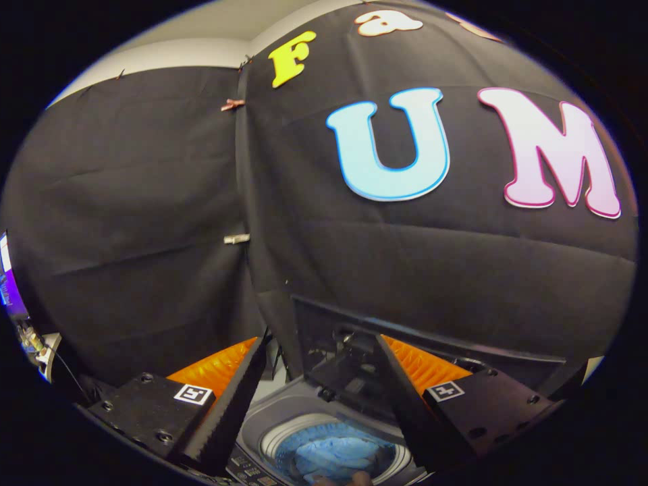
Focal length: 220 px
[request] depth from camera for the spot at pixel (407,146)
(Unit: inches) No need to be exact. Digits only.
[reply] 17
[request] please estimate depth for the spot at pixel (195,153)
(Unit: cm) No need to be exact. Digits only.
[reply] 72
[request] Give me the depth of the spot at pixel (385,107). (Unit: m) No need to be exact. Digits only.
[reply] 0.44
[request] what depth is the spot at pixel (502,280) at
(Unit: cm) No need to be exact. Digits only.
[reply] 36
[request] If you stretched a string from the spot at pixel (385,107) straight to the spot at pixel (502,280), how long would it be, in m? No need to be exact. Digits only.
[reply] 0.53
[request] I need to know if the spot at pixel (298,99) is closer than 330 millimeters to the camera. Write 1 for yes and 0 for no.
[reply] 0
